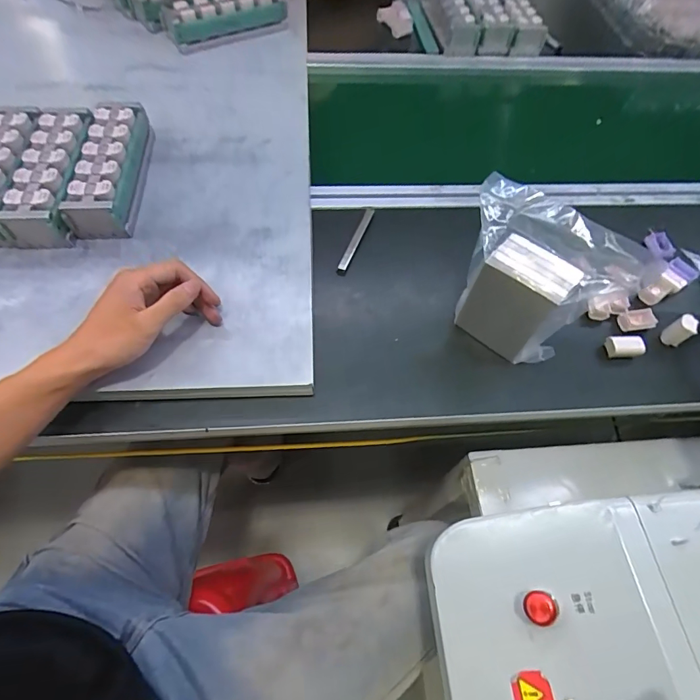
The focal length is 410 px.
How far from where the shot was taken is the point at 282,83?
2.165 ft

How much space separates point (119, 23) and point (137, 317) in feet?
2.220

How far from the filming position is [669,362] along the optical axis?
18.58 inches

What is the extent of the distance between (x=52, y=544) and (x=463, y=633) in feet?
1.547

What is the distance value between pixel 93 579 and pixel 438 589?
1.257ft

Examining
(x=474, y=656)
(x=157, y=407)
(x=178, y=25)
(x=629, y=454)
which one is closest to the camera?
(x=474, y=656)

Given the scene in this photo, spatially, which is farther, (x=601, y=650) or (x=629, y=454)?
(x=629, y=454)

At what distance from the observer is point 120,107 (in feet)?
1.690

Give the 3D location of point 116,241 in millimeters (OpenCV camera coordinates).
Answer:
(-266, -124, 472)

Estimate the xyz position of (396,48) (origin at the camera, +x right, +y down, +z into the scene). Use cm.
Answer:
(9.6, -62.6, 86.2)

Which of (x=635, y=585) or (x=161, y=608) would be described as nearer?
(x=635, y=585)

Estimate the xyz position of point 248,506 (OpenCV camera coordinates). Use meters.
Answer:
(-0.257, 0.396, 1.039)

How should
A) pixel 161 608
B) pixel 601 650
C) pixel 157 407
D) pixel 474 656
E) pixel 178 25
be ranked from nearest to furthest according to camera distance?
pixel 601 650, pixel 474 656, pixel 157 407, pixel 161 608, pixel 178 25

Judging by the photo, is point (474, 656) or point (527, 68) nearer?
point (474, 656)

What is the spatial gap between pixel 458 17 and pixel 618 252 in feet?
2.414

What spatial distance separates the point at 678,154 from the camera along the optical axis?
0.796m

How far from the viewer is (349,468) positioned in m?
1.058

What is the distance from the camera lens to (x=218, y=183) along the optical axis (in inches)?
20.15

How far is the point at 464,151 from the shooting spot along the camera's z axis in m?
1.171

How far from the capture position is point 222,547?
1005mm

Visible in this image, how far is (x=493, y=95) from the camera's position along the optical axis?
0.936 m

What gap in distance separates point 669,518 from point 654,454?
8.31 inches

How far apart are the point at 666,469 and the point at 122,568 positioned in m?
0.655
